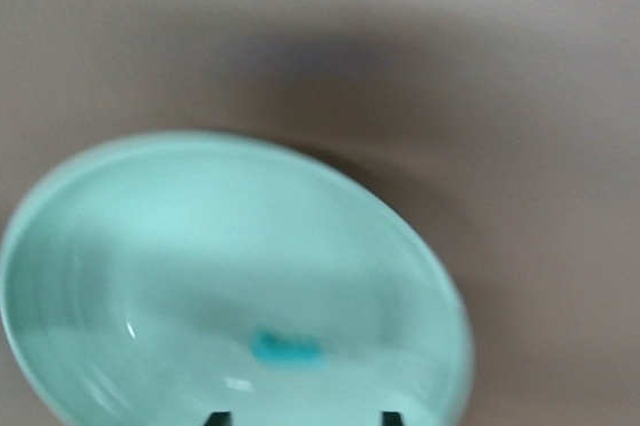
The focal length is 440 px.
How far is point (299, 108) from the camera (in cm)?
16.1
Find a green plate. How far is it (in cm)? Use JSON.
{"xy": [102, 217], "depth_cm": 17.6}
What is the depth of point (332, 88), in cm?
15.7
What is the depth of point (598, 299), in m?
0.19
